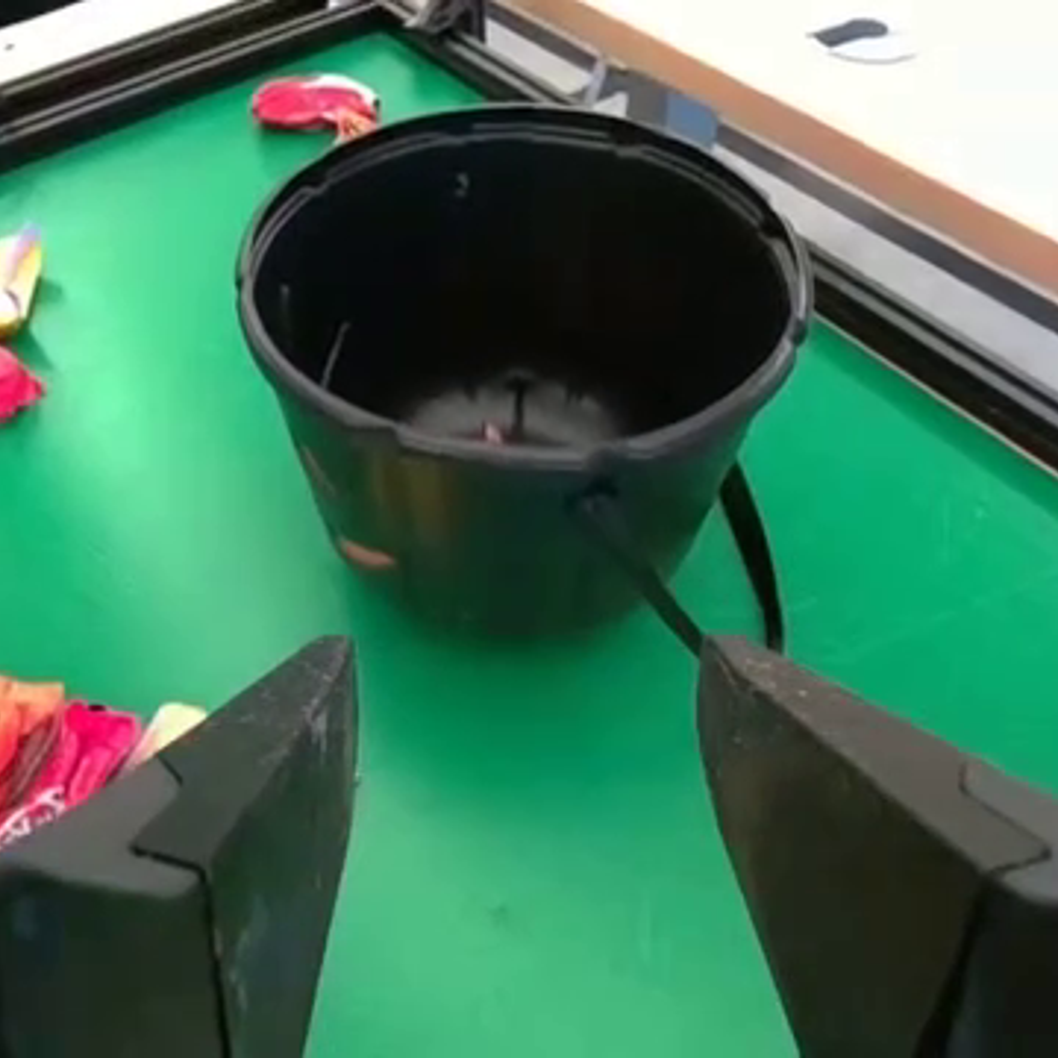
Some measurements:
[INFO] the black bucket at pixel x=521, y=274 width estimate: 14.4 cm
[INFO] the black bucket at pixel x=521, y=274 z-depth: 39.2 cm
